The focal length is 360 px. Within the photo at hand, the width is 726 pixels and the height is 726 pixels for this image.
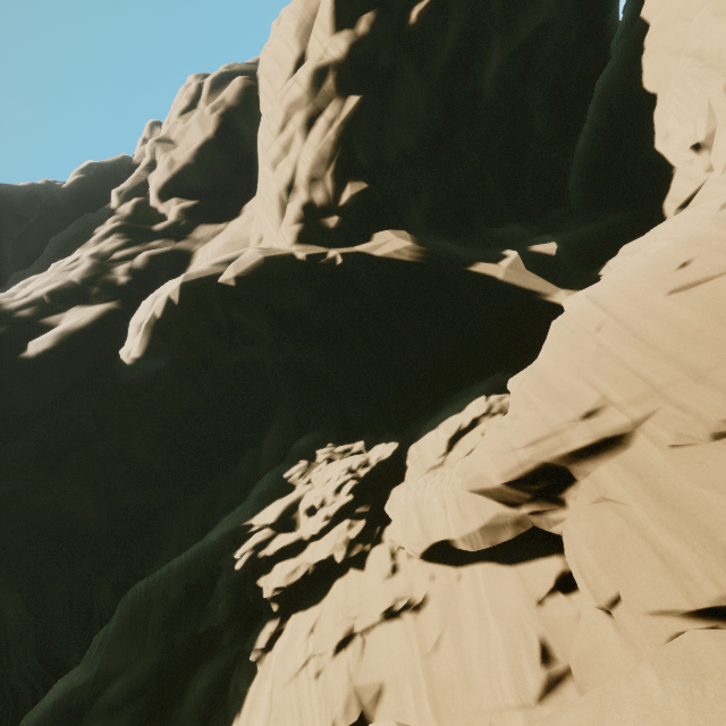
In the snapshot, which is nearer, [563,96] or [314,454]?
[314,454]

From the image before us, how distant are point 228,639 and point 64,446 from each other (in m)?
16.8

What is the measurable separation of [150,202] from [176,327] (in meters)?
25.4

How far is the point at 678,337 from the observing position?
8.43 meters

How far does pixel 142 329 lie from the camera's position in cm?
2062

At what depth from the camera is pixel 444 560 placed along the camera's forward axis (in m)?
10.6

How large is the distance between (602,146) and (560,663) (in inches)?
858

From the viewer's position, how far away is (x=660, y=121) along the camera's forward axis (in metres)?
15.2

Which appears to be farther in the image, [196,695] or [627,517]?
[196,695]

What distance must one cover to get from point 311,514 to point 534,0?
31731 mm

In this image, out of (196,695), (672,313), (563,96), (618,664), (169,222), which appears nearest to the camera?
(618,664)

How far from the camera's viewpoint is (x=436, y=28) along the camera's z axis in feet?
68.7

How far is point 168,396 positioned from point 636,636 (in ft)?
74.6

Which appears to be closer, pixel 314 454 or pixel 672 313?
pixel 672 313

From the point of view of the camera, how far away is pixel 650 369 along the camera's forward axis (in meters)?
8.30

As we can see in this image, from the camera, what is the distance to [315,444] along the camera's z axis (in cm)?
1762

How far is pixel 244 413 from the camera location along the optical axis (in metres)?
22.0

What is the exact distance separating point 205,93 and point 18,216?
1331 inches

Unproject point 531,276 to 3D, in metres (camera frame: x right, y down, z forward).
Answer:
(7.38, -3.80, 15.90)

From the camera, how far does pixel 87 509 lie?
22.3m

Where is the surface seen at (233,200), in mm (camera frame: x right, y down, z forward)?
(-12434, -15583, 34750)

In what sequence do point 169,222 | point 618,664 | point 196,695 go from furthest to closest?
1. point 169,222
2. point 196,695
3. point 618,664

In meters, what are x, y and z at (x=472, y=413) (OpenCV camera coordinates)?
(4.17, 1.92, 13.84)
